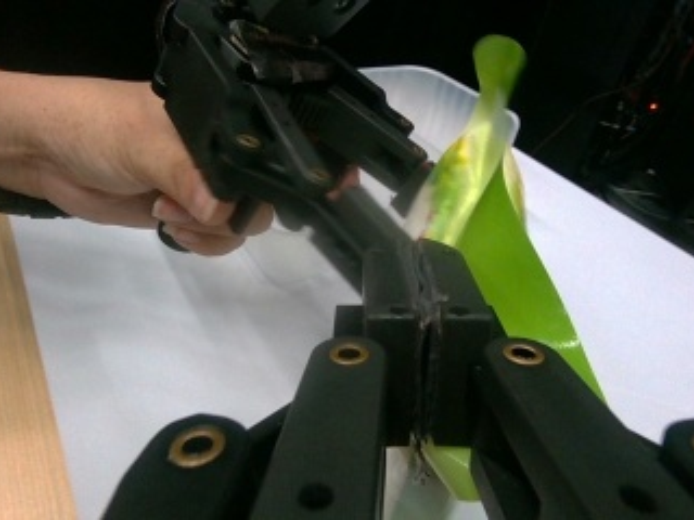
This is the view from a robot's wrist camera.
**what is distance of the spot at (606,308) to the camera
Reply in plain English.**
Seen from the camera, the spot at (606,308) lies at a depth of 35.2 centimeters.

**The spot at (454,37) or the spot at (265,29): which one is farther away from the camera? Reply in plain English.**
Comparing how far the spot at (454,37) and the spot at (265,29) are from the camera, the farther is the spot at (454,37).

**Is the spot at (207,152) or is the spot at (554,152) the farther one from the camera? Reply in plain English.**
Of the spot at (207,152) and the spot at (554,152), the one with the larger depth is the spot at (554,152).

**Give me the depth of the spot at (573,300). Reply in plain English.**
The range from the camera to the spot at (573,300) is 35.6 centimeters.

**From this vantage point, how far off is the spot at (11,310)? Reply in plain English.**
The z-distance from the camera to the spot at (11,310) is 28.8 centimeters.

